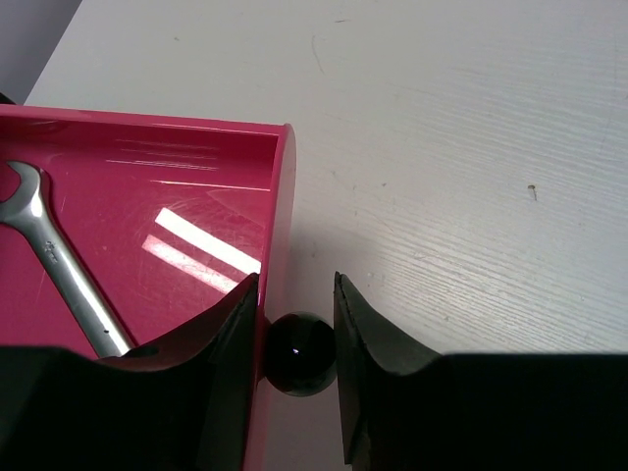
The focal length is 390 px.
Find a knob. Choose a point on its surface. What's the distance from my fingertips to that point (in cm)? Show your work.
Where the fingertips would meet: at (297, 284), depth: about 14.9 cm
Knob: at (299, 356), depth: about 12.8 cm
Ahead = object depth - fingertip depth = 12.8 - 14.9 = -2.1 cm
Right of the fingertips: about 0.1 cm
Down from the fingertips: about 2.2 cm
Straight-line distance = sqrt(ahead^2 + right^2 + down^2) = sqrt((-2.1)^2 + 0.1^2 + 2.2^2) = 3.0 cm
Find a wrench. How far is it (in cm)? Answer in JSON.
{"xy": [54, 259], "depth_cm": 16.9}
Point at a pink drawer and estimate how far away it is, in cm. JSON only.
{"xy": [280, 196], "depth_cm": 13.5}
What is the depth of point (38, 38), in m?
0.448
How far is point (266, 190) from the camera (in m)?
0.167
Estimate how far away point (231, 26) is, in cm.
34.1
